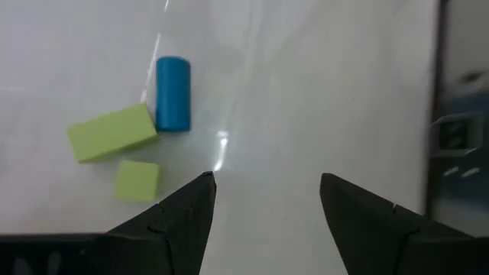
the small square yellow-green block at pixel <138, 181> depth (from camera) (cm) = 19.0
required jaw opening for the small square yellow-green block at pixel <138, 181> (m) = 0.031
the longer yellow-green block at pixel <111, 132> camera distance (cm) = 18.9
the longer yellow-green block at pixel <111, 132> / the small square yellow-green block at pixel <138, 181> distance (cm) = 4.3
